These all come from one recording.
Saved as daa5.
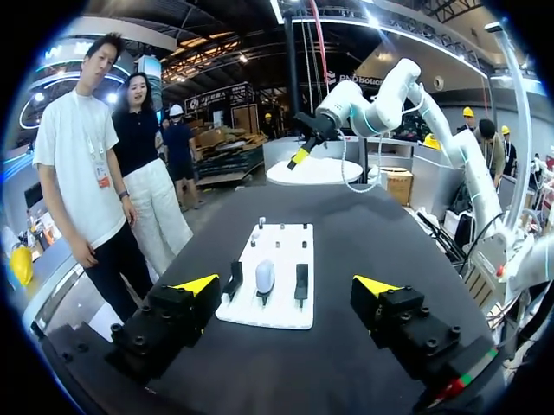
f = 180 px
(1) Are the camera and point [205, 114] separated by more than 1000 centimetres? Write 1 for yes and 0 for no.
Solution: 0
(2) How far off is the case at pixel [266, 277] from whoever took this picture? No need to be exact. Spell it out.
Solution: twenty-six centimetres
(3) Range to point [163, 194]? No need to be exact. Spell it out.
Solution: eighty-one centimetres
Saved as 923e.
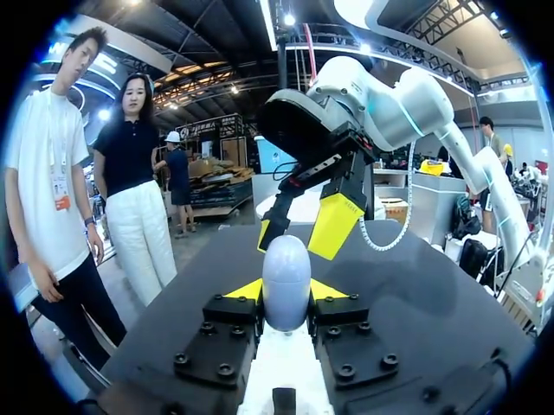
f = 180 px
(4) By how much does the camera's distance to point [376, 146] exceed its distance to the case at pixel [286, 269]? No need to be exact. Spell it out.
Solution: twenty-one centimetres
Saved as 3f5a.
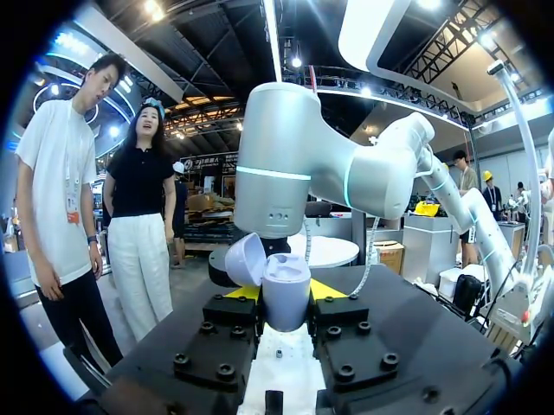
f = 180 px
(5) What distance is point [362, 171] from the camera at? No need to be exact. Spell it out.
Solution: twenty-one centimetres
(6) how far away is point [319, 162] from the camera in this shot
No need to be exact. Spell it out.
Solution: twenty-one centimetres
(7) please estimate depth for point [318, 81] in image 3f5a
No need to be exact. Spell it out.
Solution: two hundred eighty-one centimetres
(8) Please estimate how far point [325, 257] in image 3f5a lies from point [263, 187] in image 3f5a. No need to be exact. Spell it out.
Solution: seventy-seven centimetres
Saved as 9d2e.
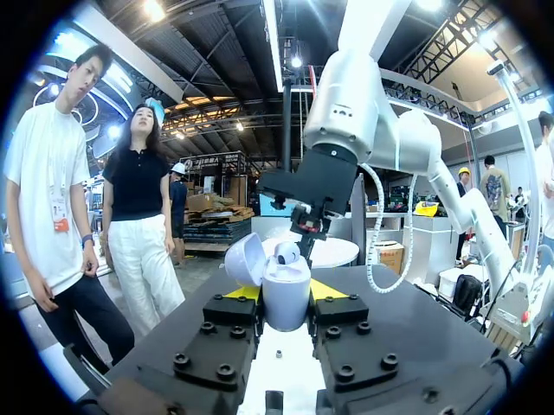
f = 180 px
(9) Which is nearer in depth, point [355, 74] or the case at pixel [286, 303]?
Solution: the case at pixel [286, 303]
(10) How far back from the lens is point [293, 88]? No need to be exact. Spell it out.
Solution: two hundred seventy-nine centimetres
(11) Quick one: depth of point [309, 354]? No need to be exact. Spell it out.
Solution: twenty-three centimetres
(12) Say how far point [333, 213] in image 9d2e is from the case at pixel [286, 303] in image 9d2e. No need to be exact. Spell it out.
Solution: twelve centimetres
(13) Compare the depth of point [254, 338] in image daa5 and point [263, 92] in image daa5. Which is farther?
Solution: point [263, 92] in image daa5
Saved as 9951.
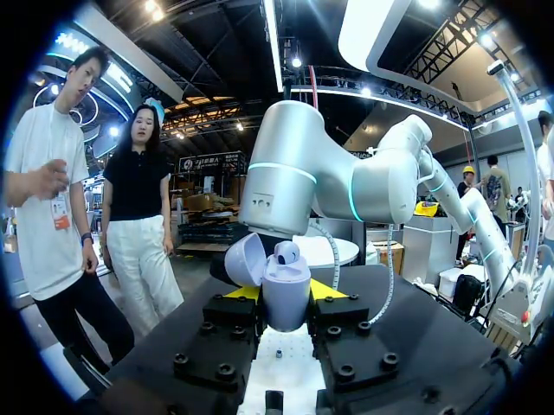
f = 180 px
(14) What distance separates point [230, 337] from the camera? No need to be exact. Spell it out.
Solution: six centimetres
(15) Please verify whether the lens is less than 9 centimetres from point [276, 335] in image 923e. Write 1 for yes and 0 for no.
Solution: 0
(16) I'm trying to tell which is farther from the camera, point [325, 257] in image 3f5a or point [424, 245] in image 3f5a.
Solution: point [424, 245] in image 3f5a
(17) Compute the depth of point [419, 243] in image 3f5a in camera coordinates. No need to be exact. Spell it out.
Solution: one hundred sixty-three centimetres
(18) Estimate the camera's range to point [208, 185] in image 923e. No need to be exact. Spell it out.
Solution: two hundred seventy-three centimetres
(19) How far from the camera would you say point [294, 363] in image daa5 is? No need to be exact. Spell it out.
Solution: seventeen centimetres
